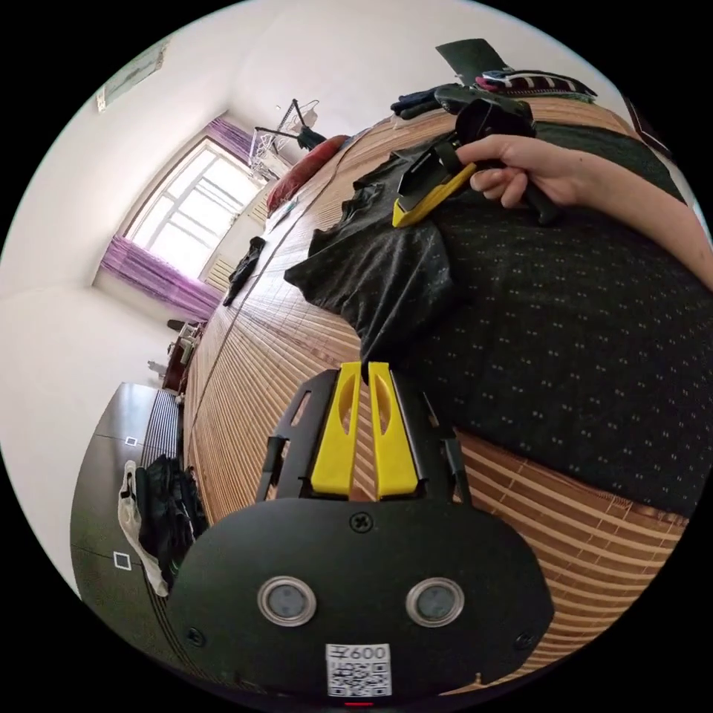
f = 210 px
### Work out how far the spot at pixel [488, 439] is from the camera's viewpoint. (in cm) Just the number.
13.7

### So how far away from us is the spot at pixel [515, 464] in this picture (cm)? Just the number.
11.9

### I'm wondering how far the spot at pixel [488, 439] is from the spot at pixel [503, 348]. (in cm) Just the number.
7.4

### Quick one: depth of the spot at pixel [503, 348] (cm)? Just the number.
14.8

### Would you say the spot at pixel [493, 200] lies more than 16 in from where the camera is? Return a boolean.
false

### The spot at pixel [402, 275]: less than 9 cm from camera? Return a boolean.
false

